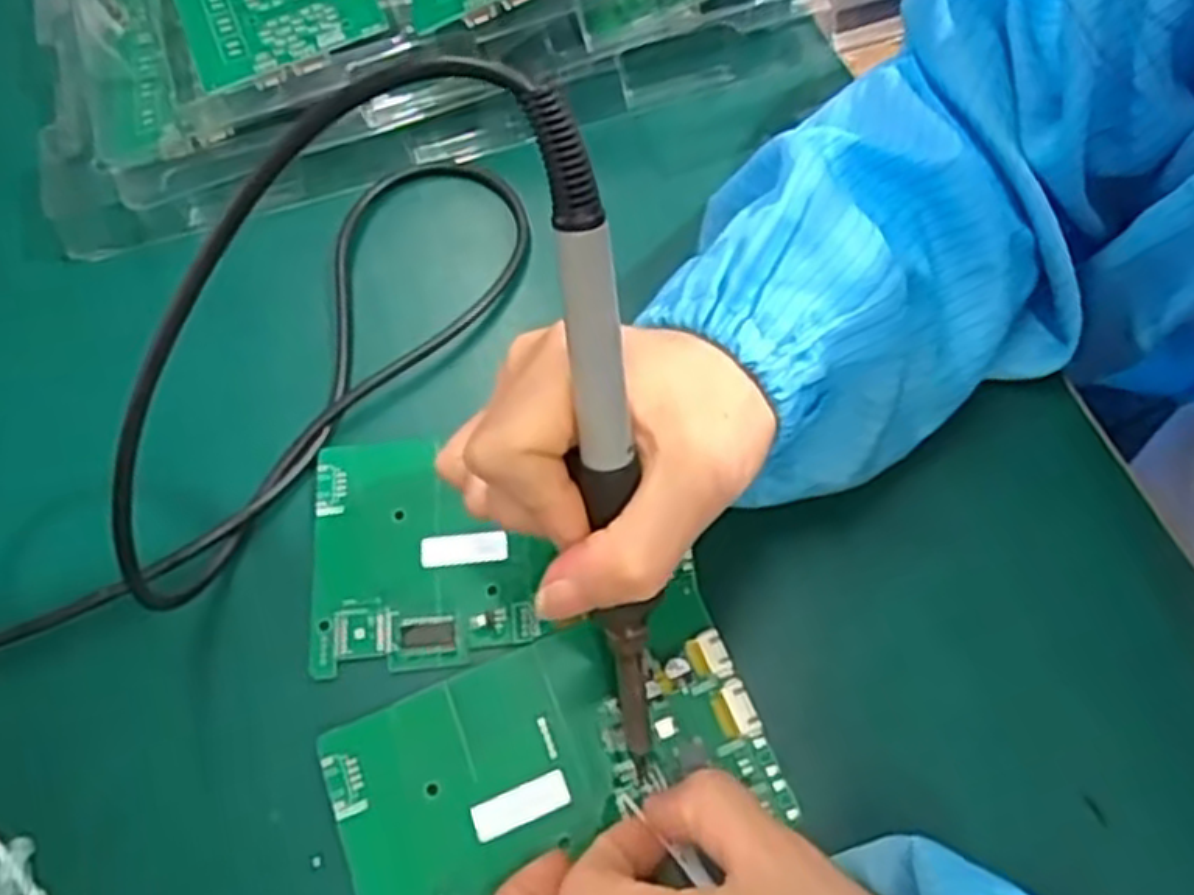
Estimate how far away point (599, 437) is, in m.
0.256
